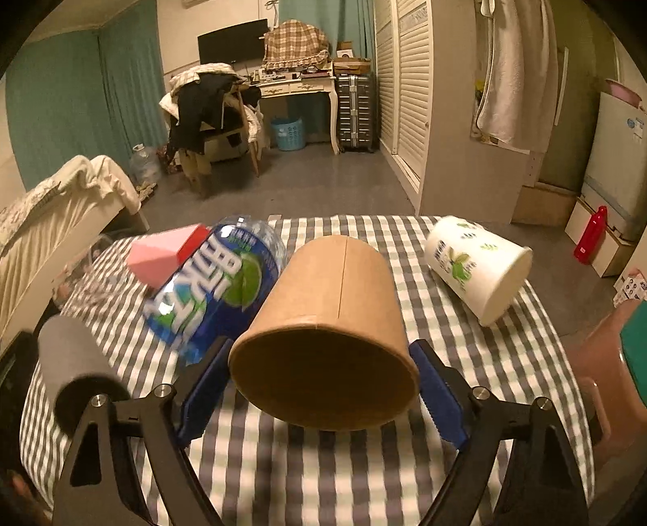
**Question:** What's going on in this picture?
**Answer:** A gripper's two jaws reach toward a brown cup on a checkered tablecloth, with other cups, a bottle and a pink item nearby, in a room with a desk and green curtains.

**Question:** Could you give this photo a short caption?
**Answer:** Gripper reaching over a checkered table

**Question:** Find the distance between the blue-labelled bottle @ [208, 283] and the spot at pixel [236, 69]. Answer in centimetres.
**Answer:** Close to 268 cm.

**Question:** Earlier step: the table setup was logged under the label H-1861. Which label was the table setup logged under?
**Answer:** H-1861

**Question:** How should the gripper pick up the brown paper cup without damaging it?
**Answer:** Close the jaws gently around its sides so the thin wall isn't crushed.

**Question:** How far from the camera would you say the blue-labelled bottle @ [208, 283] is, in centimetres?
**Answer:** The depth is 14 cm.

